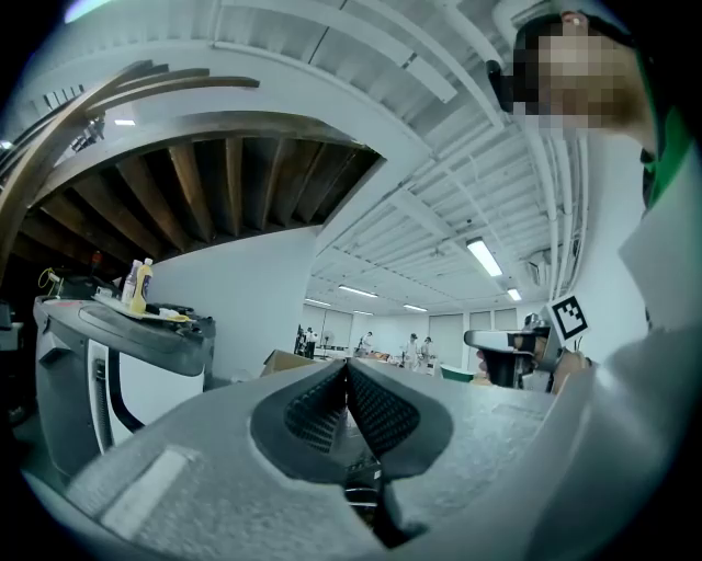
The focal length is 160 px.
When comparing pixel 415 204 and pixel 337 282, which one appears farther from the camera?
pixel 337 282

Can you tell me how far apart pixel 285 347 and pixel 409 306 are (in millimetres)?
4471

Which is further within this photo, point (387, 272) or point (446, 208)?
point (387, 272)

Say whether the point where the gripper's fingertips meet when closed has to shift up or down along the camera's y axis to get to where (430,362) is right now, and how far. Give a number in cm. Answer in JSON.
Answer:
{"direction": "down", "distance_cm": 284.2}

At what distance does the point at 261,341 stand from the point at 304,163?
170.1cm

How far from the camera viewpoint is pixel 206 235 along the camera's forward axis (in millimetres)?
1250

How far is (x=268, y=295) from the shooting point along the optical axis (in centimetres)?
169.8

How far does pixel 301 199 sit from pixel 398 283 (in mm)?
3234

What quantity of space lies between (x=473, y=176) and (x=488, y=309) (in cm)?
533.7

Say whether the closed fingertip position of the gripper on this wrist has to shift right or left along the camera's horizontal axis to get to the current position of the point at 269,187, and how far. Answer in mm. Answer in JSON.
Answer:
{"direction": "left", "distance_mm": 606}

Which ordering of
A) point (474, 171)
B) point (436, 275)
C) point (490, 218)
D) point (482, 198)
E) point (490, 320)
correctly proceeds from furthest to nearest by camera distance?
point (490, 320), point (436, 275), point (490, 218), point (482, 198), point (474, 171)

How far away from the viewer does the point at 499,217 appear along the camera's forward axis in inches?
61.64

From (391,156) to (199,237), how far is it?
1.85 meters

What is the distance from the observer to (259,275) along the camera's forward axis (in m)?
1.67

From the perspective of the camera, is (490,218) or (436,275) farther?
(436,275)

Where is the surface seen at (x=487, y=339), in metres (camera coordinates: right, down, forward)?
(0.201, 0.089, 0.192)

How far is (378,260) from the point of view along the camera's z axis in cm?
324.1

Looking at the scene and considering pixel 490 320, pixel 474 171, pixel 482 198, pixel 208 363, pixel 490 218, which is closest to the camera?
pixel 208 363

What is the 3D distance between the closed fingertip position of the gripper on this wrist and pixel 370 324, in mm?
6051

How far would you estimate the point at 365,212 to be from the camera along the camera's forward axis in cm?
164.7

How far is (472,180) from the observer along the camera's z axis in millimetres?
1265

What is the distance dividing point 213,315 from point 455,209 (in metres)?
2.87

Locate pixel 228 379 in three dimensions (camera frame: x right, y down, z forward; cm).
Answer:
(-124.1, 104.8, 131.8)

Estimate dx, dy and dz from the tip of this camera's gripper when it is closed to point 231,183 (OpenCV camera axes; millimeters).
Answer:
(-784, -680, 760)

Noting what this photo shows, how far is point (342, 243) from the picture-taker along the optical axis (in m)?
2.83

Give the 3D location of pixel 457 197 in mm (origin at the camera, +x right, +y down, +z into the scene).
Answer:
(1184, -881, 1515)

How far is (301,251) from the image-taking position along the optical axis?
200.8 cm
